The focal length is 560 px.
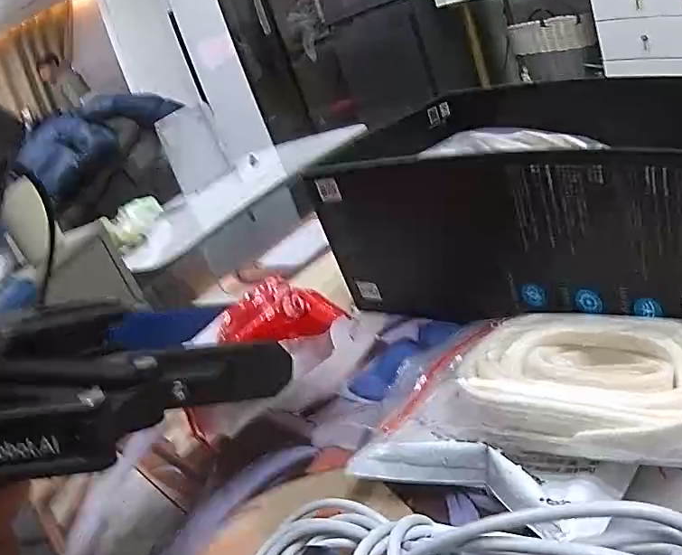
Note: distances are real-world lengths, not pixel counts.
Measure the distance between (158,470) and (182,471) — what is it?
0.016 m

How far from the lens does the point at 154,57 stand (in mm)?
3348

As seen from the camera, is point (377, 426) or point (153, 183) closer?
point (377, 426)

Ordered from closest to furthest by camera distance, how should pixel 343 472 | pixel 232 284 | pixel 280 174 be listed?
pixel 343 472 < pixel 232 284 < pixel 280 174

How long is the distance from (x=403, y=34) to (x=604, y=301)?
236.7 centimetres

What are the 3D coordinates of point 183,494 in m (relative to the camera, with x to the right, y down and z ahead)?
(-0.068, 0.082, 0.208)

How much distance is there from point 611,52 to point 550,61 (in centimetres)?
27.5

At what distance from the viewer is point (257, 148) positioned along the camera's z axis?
3519mm

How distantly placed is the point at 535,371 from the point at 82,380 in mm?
130

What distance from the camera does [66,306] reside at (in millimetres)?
229

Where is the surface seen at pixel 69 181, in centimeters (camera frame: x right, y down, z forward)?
(-91.4, -36.1, 167.0)

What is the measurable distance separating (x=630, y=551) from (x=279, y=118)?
3371 millimetres

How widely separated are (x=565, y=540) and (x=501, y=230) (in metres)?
0.115

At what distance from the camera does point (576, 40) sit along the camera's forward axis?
72.67 inches

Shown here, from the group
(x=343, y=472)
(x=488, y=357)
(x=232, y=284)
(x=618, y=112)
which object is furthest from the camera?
(x=232, y=284)

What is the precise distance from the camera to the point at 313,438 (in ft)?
0.665

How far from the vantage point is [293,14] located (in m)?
2.741

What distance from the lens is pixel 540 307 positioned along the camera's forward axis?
0.193 metres

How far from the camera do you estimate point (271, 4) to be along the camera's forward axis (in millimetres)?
2792

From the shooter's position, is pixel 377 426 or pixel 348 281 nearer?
pixel 377 426

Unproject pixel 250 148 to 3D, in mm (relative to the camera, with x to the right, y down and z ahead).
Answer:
(-621, -849, 3558)

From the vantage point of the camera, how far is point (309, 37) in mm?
2758
